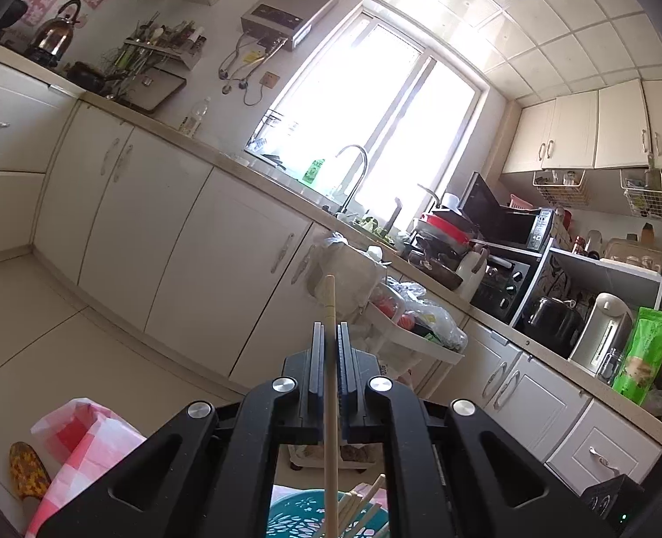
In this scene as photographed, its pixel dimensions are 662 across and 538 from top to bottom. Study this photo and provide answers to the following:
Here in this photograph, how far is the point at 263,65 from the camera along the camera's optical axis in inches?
44.60

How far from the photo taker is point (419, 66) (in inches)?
54.57

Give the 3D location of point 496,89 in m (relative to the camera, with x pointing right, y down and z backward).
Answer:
(1.228, -1.303, -1.387)

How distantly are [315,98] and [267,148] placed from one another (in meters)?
0.413

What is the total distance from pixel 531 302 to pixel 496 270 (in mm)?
284

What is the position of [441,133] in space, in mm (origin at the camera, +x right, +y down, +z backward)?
(724, -877, -1504)

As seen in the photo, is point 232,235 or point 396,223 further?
point 396,223

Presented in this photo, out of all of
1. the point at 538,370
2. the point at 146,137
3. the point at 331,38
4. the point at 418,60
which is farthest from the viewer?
the point at 418,60

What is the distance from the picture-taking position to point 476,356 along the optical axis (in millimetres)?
879

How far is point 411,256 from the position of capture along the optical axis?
43.15 inches

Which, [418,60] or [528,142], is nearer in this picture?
[528,142]

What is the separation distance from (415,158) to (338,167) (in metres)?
0.500

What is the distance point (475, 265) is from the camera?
1.108 metres

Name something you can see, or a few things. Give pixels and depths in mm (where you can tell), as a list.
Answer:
- single wooden chopstick (329, 372)
- sink tap (365, 166): 1310 mm
- toaster oven (494, 280): 1153 mm

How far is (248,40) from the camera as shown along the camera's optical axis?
1051 millimetres

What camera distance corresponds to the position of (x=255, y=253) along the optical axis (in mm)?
841

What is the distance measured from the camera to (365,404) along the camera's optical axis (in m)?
0.076

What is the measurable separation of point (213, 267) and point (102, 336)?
0.548 metres
